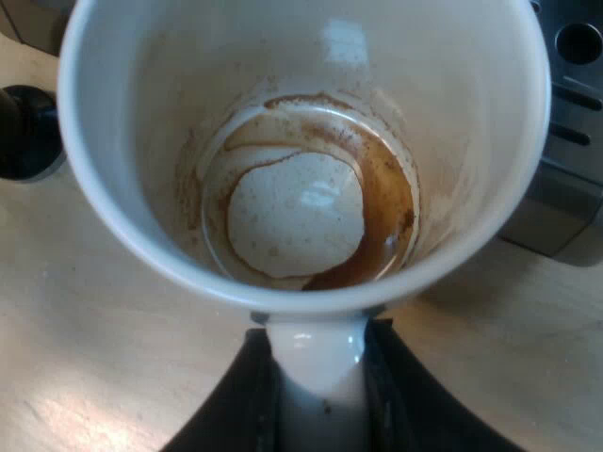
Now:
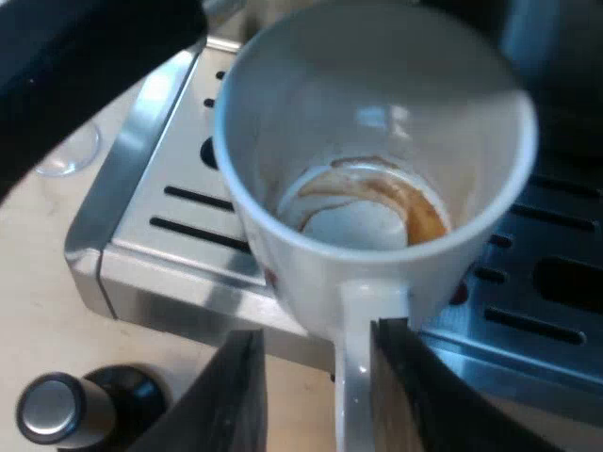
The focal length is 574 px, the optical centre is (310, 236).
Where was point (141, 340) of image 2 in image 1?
[50, 71]
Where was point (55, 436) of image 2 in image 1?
out of view
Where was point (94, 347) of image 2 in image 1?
[9, 73]
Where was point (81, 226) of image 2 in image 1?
out of view
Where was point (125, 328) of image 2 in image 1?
[37, 59]
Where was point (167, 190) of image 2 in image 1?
out of view
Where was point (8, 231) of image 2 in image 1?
out of view
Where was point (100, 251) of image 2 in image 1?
out of view
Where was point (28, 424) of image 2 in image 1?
out of view
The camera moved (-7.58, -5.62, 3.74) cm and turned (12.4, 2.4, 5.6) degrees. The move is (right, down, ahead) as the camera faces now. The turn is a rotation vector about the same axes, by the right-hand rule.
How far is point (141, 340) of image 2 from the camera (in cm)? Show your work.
Match in image 1: (50, 71)
Lens distortion: small
Corrected for the turn = (50, 71) rotated by (-12.4, -2.4, -5.6) degrees = (21, 224)
Parallax in x = 21 - 141 = -120 px
Pixels from centre = 21 - 310 = -289 px
Depth = (focal length * move right - pixels from centre * move ahead) / parallax = (574 * (-7.58) - (-289) * 3.74) / (-120) = (-4350.92 - (-1080.86)) / (-120) = -3270.06 / (-120) = 27.3 cm
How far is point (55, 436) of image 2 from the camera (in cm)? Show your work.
Match in image 1: out of view, so can't triangulate
Estimated depth ~ 19.5 cm
